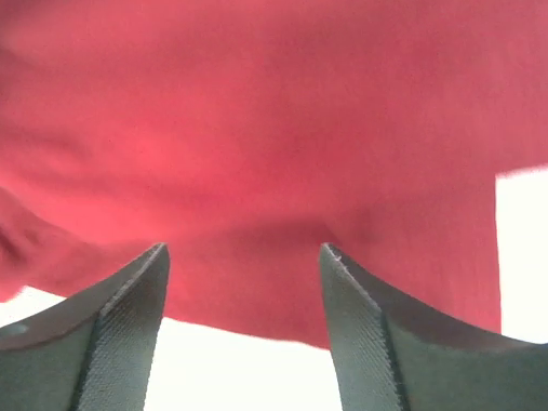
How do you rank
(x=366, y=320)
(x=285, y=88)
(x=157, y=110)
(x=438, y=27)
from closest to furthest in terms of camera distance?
(x=366, y=320) → (x=438, y=27) → (x=285, y=88) → (x=157, y=110)

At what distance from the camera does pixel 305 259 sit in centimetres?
22.5

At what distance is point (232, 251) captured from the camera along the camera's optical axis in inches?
9.27

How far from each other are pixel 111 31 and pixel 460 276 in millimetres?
225

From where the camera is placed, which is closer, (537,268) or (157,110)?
(537,268)

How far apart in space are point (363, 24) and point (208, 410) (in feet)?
0.763

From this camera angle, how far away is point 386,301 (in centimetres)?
9.5

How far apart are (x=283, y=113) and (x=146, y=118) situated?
0.080m

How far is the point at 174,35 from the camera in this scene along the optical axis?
22.4 centimetres

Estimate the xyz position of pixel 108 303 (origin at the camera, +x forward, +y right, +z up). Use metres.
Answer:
(0.090, -0.036, -0.021)

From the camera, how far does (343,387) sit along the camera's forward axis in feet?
0.378

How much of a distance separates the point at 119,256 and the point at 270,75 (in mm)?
142

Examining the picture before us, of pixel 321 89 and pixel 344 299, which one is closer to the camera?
pixel 344 299

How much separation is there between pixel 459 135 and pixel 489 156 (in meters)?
0.015

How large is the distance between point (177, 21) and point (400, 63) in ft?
0.384

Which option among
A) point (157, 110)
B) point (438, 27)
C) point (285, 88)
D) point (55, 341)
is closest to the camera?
point (55, 341)

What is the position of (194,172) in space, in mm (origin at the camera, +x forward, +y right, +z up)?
(234, -45, 18)

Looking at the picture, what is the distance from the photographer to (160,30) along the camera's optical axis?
0.740ft

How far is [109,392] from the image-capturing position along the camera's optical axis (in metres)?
0.085

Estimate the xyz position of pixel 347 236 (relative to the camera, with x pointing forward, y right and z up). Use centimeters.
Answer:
(21.8, 3.7, -1.5)

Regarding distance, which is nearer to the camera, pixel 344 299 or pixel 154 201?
pixel 344 299

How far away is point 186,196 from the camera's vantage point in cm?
23.8

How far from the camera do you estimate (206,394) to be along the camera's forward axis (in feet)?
0.839
